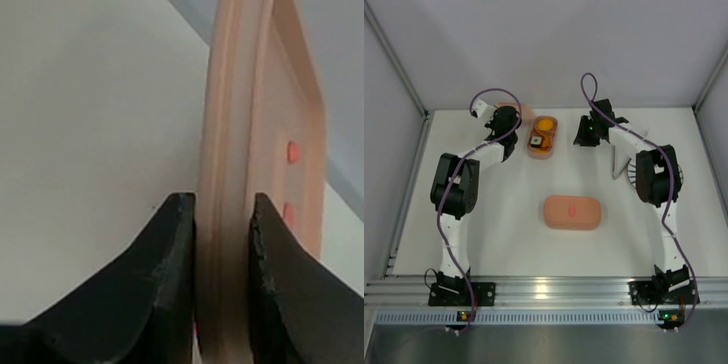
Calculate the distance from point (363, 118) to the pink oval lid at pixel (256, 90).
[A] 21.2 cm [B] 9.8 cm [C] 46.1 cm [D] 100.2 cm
A
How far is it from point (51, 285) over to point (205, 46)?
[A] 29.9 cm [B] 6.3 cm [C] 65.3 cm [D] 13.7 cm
D
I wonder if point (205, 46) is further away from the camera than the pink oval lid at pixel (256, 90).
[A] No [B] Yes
B
